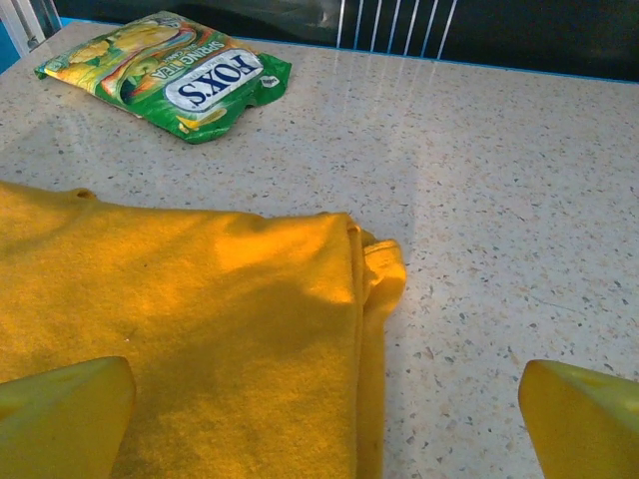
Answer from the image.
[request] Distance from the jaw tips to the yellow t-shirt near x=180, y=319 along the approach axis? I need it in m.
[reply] 0.057 m forward.
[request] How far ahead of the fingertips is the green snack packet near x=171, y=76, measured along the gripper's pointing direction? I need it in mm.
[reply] 234 mm forward.
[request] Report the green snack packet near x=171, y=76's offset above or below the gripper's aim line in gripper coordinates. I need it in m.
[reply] 0.051 m up.
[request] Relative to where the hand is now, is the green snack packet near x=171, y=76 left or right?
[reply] Left.
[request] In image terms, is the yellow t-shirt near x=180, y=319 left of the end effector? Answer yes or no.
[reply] Yes
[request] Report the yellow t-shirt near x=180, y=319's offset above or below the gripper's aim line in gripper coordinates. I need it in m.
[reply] 0.028 m down.
